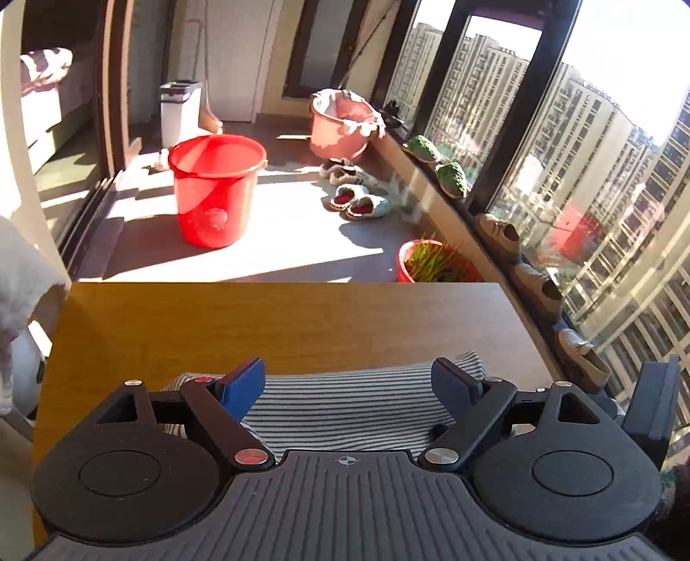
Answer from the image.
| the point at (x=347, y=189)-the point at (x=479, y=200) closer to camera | The point at (x=479, y=200). |
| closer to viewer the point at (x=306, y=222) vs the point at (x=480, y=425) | The point at (x=480, y=425). |
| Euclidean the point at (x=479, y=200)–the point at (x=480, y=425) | 1.33 m. |
